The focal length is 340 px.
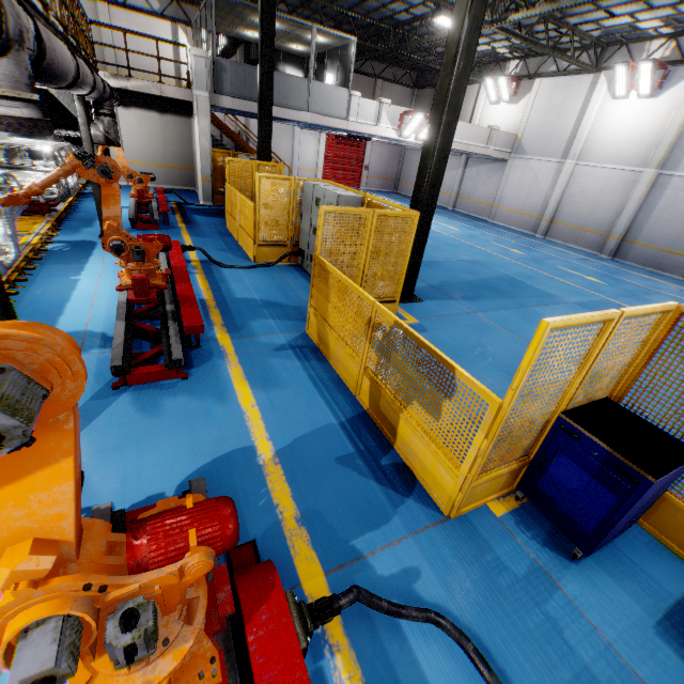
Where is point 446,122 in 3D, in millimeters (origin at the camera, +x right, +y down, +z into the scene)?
(2040, -4300, 6695)

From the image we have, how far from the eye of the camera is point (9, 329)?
3.64 feet

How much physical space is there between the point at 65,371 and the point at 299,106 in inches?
694

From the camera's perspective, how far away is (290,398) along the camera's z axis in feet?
15.5

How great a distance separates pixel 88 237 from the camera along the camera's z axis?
30.5ft

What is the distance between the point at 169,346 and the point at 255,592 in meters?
3.72

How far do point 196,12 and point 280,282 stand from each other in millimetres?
23385

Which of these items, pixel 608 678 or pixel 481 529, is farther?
pixel 481 529

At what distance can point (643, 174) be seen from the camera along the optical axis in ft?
51.8

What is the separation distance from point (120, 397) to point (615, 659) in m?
5.46

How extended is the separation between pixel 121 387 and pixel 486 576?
4.64 metres

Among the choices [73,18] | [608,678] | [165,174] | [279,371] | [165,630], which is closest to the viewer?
[165,630]

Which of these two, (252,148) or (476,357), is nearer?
(476,357)

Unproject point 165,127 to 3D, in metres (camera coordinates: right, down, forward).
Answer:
(-8.46, -10.25, 16.36)

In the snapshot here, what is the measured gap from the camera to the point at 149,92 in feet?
42.1

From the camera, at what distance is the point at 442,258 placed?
12.8m

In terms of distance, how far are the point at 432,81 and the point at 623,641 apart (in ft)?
110

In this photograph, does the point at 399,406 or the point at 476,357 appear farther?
the point at 476,357

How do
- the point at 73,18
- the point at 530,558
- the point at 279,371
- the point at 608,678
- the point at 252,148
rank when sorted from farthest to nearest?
1. the point at 252,148
2. the point at 73,18
3. the point at 279,371
4. the point at 530,558
5. the point at 608,678

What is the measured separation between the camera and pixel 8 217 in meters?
5.94

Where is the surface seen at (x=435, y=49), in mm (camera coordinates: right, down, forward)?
(5964, -18643, 21812)

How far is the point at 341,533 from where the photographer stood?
125 inches

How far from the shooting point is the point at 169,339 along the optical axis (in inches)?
201
